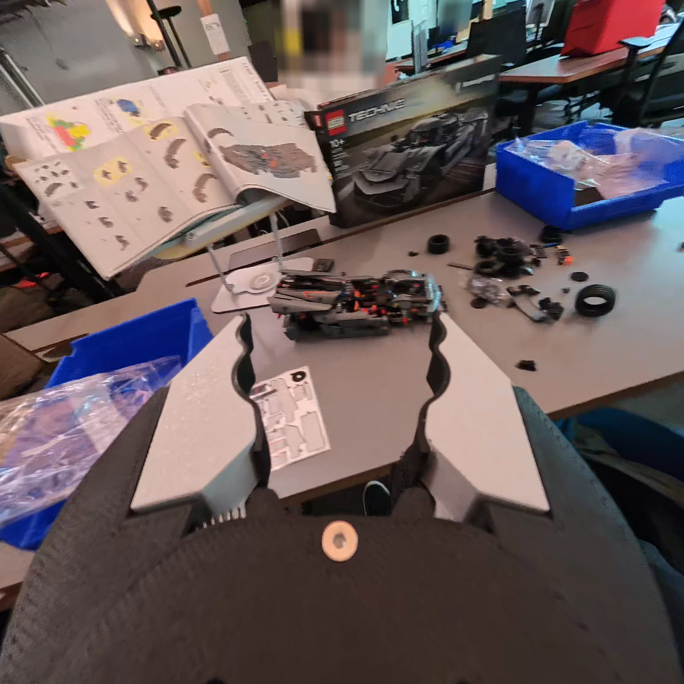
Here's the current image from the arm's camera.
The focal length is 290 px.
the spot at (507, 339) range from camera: 0.42 m.
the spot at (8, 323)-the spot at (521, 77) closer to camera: The spot at (521, 77).
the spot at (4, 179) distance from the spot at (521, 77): 3.50 m.
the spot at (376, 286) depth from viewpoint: 0.52 m.
